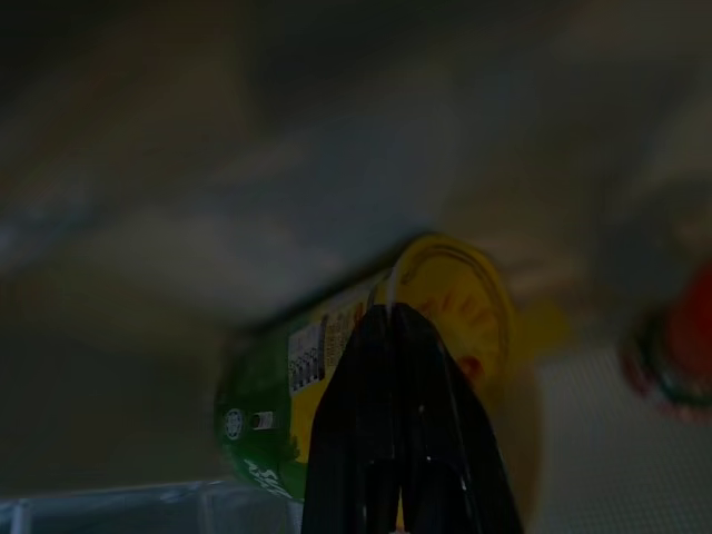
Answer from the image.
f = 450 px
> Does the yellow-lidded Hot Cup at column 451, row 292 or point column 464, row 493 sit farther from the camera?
yellow-lidded Hot Cup at column 451, row 292
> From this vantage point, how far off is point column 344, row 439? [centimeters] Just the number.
7.1
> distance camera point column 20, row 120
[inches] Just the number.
3.5
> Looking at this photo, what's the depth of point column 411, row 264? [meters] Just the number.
0.129
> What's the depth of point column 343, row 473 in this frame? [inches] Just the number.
2.7
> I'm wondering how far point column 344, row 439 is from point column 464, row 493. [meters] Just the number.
0.020
